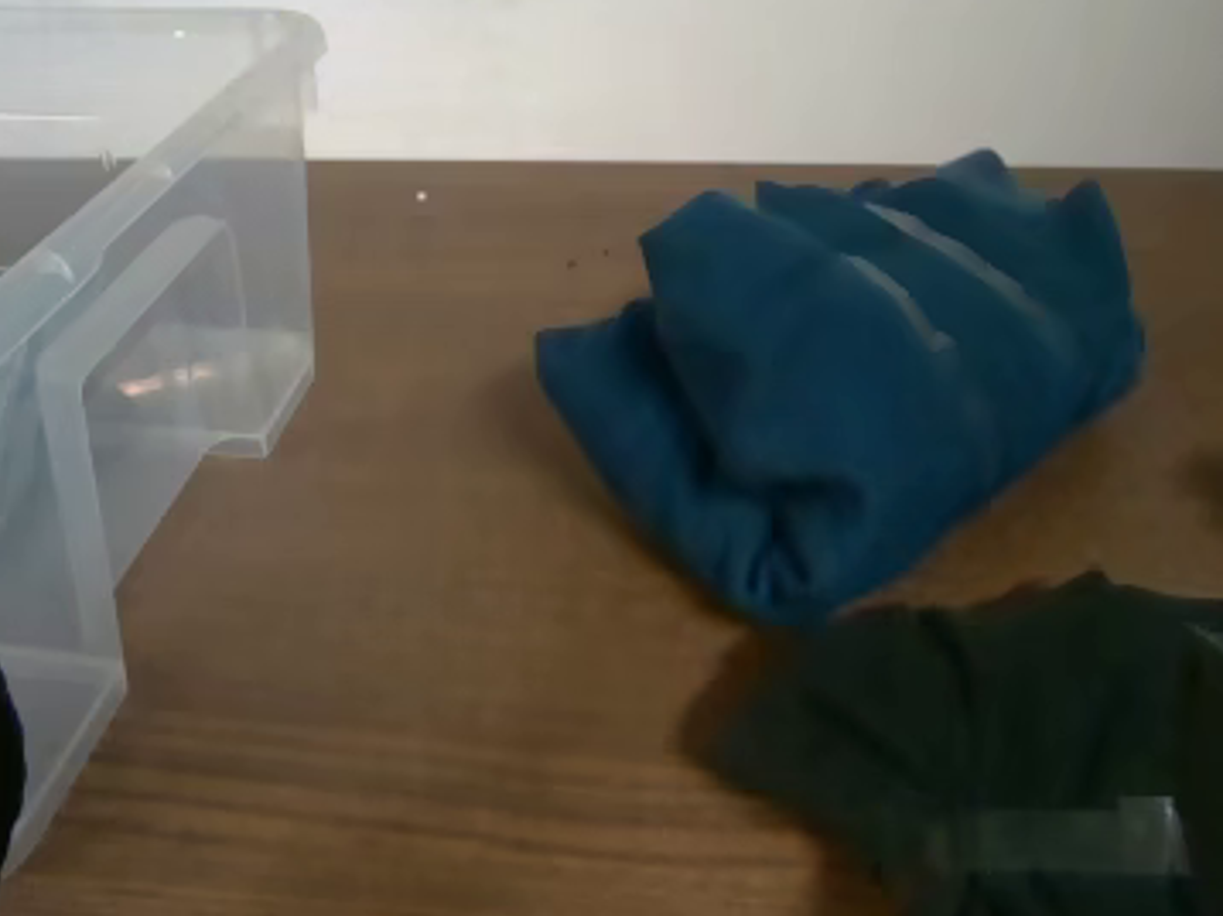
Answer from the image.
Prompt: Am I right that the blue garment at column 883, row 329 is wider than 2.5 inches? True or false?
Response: true

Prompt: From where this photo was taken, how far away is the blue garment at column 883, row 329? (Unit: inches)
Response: Looks like 12.0 inches.

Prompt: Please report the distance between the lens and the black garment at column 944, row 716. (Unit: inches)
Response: Roughly 10.1 inches.

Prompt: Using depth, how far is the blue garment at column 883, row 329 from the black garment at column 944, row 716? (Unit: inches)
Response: They're about 4.0 inches apart.

